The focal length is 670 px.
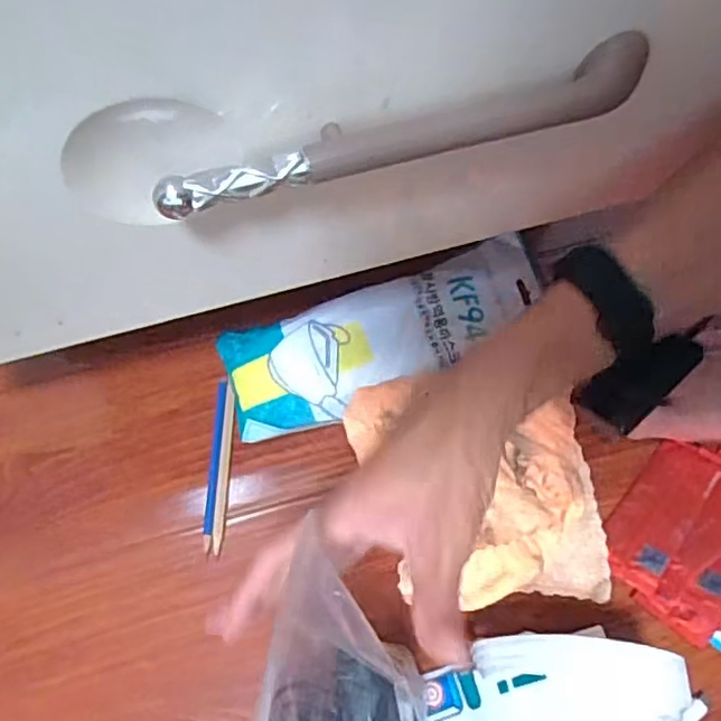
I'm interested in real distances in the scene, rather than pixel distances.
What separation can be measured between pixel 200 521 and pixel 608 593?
0.918ft

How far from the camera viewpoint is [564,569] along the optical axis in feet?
1.480

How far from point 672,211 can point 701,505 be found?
0.227 meters

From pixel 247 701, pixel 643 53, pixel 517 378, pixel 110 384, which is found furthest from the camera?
pixel 110 384

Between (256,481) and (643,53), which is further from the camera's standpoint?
(256,481)

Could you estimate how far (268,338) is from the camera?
20.12 inches

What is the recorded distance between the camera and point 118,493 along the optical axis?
0.487m

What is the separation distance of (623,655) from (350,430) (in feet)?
0.721

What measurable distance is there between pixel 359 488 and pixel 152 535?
0.213 m

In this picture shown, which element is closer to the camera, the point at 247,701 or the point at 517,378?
the point at 517,378

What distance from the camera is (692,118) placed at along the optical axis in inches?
13.26

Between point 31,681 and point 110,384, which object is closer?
point 31,681

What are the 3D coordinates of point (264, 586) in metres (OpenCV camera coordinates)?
(-0.046, 0.109, 0.325)

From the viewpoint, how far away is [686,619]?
427mm

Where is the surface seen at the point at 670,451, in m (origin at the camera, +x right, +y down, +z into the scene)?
(0.227, 0.067, 0.496)

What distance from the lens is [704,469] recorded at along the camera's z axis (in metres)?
0.479

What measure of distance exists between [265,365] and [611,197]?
26.0 centimetres

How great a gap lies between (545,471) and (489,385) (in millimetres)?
148

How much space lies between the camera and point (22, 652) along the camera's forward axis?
43.9 centimetres

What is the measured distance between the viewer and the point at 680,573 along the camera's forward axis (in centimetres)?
43.7

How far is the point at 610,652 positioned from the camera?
35.5 cm

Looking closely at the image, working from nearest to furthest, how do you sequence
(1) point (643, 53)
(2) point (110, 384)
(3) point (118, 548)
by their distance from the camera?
1. (1) point (643, 53)
2. (3) point (118, 548)
3. (2) point (110, 384)

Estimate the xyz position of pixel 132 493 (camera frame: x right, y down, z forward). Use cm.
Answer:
(-16.4, 9.6, 48.7)
